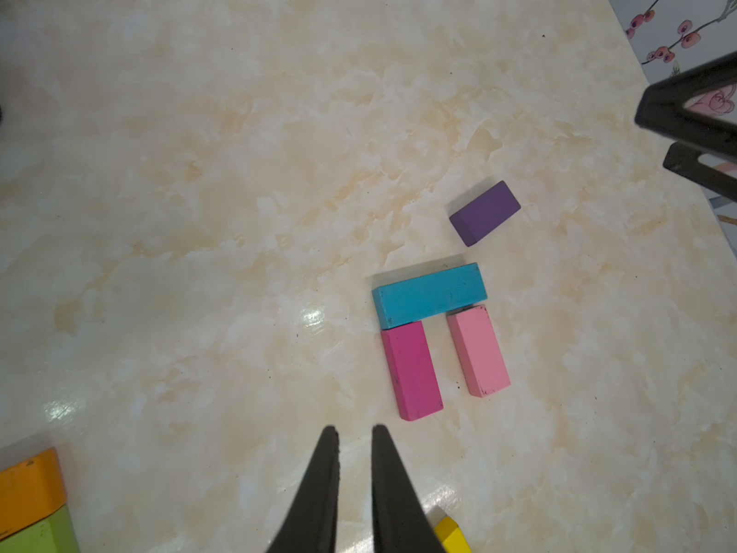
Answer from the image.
please estimate depth for the magenta block at (411, 370)

approximately 22.2 centimetres

I'd like to know the distance between the magenta block at (411, 370) and pixel (306, 492).

approximately 16.0 centimetres

Between pixel (303, 161) and pixel (701, 495), how far is it?

approximately 45.1 centimetres

distance camera pixel (637, 417)

approximately 29.3 centimetres

